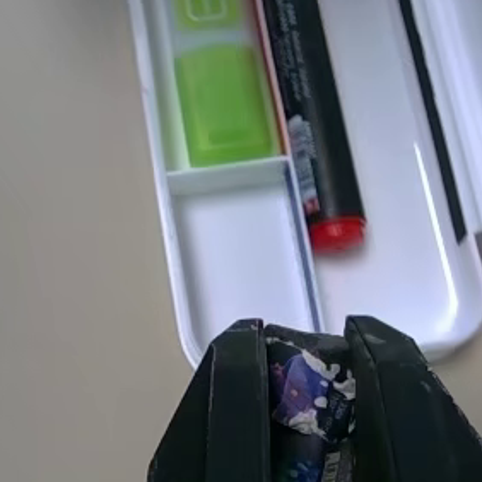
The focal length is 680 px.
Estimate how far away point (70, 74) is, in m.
0.212
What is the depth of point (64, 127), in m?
0.208
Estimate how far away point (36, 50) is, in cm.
21.3
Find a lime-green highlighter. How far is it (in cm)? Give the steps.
Location: (226, 108)
Edges: (171, 33), (252, 18)
Apparent span = sqrt((252 - 171)^2 + (33 - 18)^2) = 82 px
True span: about 2.5 cm
Distance = focal length * true span / apparent span = 680 * 2.5 / 82 = 20.7 cm
